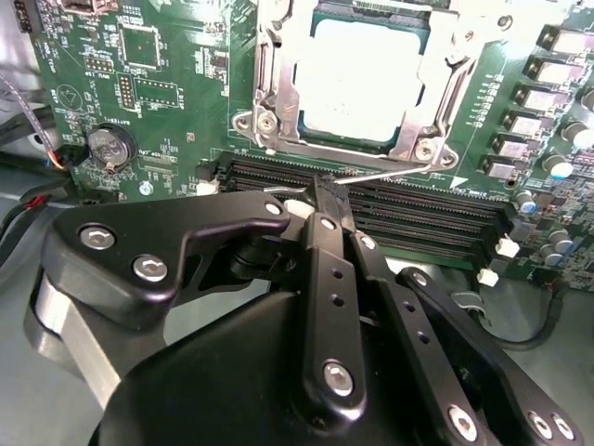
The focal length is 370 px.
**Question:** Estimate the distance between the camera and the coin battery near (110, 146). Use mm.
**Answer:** 179mm

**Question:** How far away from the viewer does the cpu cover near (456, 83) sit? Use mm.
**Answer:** 141mm

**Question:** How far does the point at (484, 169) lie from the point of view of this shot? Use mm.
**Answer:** 162mm

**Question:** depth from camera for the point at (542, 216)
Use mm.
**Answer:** 175mm

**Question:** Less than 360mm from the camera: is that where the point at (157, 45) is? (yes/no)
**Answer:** Yes

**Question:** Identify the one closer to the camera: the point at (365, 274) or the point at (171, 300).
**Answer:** The point at (171, 300)

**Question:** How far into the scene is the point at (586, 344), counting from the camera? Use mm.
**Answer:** 174mm

